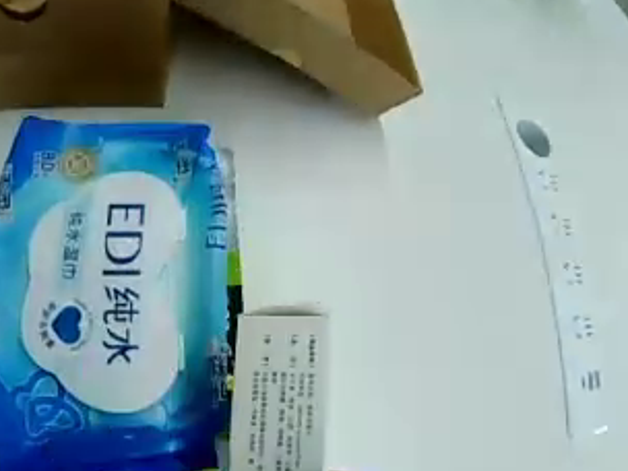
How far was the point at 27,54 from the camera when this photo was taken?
18.7cm

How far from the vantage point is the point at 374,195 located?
273 mm

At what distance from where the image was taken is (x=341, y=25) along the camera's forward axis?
0.316 meters

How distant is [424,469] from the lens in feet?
0.693

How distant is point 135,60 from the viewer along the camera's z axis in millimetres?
211

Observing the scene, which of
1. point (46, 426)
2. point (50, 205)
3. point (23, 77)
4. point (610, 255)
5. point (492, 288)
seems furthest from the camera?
point (610, 255)

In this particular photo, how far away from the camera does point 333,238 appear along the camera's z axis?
25.1 cm

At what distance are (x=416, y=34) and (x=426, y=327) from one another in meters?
0.269

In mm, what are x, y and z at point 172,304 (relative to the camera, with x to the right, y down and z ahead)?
(-59, 29, 176)

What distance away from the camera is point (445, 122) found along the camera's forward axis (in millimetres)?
323

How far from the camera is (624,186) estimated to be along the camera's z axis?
392 mm

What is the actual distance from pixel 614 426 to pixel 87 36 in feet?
1.458

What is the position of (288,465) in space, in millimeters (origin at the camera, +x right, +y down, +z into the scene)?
(-6, 61, 105)

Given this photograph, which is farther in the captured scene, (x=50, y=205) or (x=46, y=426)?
(x=50, y=205)

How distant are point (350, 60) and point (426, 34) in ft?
0.633

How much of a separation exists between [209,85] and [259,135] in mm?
50

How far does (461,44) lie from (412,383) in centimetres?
32.4

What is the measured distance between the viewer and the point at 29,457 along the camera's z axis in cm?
13.0

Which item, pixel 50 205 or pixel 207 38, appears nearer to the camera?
pixel 50 205

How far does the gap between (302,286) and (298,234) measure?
1.19 inches

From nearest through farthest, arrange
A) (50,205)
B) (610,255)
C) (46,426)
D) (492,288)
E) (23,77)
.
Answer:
(46,426) → (50,205) → (23,77) → (492,288) → (610,255)

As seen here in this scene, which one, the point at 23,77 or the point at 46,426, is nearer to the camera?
the point at 46,426

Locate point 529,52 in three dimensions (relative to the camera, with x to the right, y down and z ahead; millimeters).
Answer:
(252, -213, 431)
